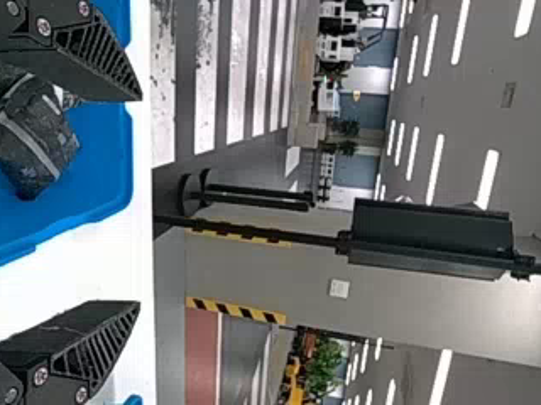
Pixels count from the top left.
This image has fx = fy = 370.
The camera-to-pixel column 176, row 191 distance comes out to 2.52 meters.
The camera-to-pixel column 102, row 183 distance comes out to 0.46 meters.
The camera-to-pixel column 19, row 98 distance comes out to 0.32 meters.
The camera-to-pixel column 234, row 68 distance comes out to 3.31 meters.
